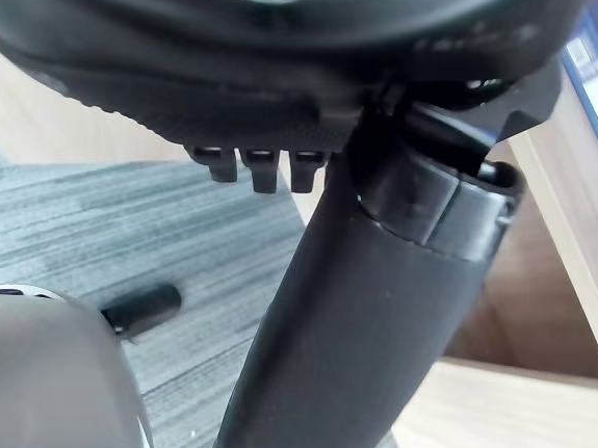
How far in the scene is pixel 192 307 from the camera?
0.568 meters

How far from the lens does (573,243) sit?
0.898 feet

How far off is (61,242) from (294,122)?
604mm

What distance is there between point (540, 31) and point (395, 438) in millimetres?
774

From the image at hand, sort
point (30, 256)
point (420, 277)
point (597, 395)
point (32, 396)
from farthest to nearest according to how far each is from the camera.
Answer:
point (30, 256)
point (597, 395)
point (32, 396)
point (420, 277)

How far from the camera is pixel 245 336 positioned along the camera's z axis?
1.933ft

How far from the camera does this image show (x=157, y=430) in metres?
0.503

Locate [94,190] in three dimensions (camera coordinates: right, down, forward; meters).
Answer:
(-0.357, -0.057, 0.559)

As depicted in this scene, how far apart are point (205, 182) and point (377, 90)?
0.619 metres

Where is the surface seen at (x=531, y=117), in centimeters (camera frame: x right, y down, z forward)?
(4.7, -2.1, 6.2)

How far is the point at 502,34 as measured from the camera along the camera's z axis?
42 mm

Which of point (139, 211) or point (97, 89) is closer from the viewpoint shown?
point (97, 89)

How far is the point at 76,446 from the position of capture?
185mm

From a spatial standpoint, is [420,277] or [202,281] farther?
[202,281]

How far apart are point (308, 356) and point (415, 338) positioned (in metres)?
0.020

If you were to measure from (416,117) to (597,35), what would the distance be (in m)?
0.414

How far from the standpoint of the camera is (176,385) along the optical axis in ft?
1.734

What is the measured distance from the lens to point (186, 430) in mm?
517

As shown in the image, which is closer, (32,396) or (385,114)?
(385,114)

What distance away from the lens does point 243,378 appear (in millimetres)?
70

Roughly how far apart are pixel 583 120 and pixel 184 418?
69.4 cm

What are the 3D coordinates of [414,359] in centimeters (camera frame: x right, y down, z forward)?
(2.0, 2.3, 5.1)

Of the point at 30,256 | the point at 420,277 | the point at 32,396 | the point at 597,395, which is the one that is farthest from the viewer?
the point at 30,256
